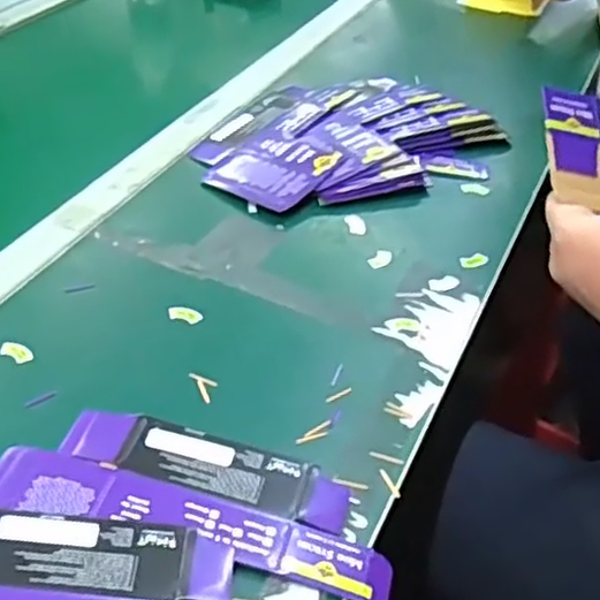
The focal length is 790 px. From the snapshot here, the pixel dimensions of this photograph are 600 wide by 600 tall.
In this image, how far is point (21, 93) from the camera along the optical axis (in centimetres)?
96.2

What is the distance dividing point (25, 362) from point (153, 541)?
0.541 feet

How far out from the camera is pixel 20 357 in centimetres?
49.9

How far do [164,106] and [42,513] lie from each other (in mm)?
940

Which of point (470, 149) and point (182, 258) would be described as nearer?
point (182, 258)

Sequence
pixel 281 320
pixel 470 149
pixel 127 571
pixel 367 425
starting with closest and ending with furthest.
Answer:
pixel 127 571, pixel 367 425, pixel 281 320, pixel 470 149

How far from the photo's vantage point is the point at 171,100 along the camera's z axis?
4.098 feet

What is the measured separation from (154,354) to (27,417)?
0.092 m

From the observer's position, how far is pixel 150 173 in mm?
674

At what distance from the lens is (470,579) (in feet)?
1.858

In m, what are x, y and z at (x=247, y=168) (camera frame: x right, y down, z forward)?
(-0.046, -0.113, 0.680)

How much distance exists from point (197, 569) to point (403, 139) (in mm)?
471

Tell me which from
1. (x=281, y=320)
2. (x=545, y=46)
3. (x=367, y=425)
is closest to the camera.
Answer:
(x=367, y=425)

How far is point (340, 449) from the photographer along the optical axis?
466mm

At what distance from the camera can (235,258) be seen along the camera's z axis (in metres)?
0.600

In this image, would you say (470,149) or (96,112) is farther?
(96,112)

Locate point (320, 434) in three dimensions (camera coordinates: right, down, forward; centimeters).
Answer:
(1.2, 8.1, 47.4)

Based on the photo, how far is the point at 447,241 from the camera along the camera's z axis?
64.1cm

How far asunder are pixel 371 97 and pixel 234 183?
0.182 meters

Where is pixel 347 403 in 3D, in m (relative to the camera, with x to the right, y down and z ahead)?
(0.029, 0.065, 0.497)

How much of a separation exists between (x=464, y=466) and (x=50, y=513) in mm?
301

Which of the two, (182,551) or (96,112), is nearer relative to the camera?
(182,551)

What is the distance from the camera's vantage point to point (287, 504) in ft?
1.403
